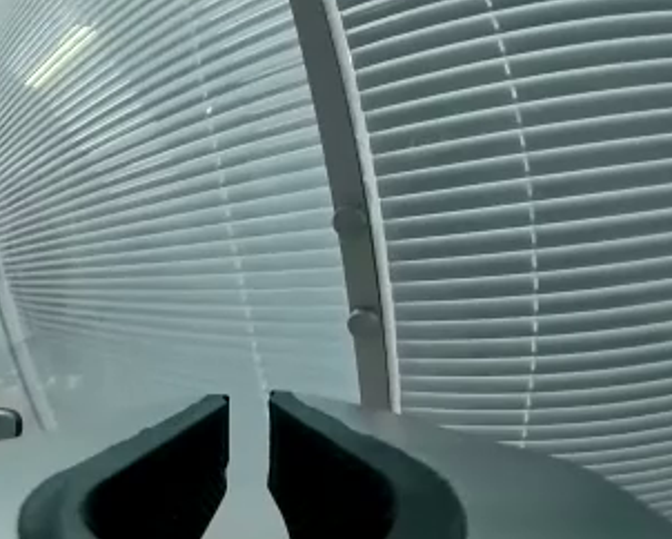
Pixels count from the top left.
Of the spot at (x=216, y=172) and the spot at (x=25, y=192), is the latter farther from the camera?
Yes
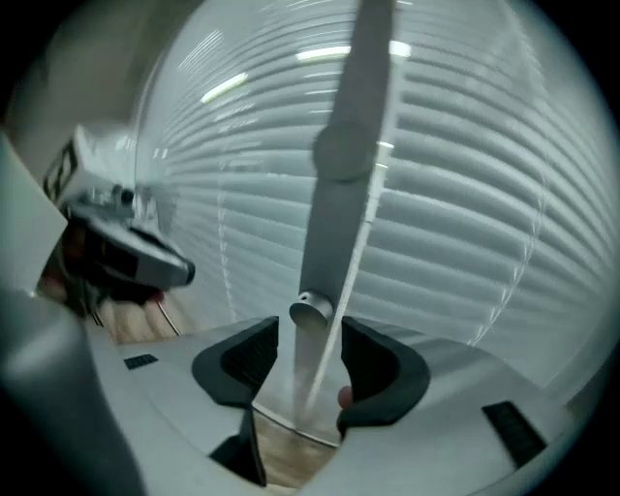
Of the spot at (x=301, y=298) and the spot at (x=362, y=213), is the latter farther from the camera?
No
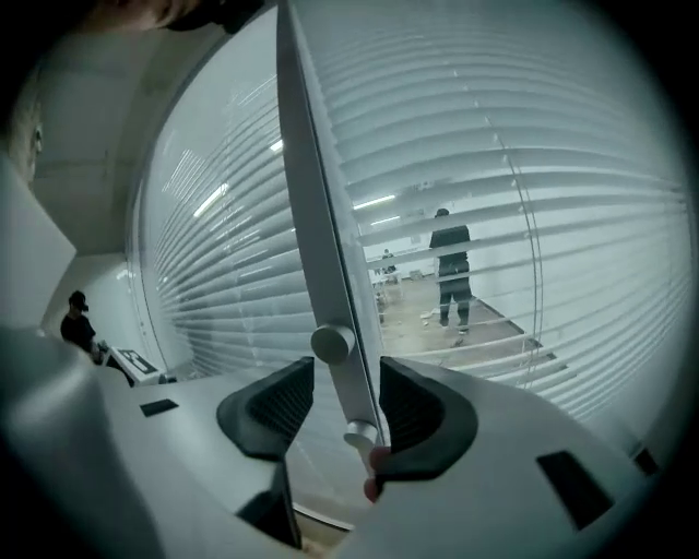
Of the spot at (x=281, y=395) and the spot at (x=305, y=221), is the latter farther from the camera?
Yes
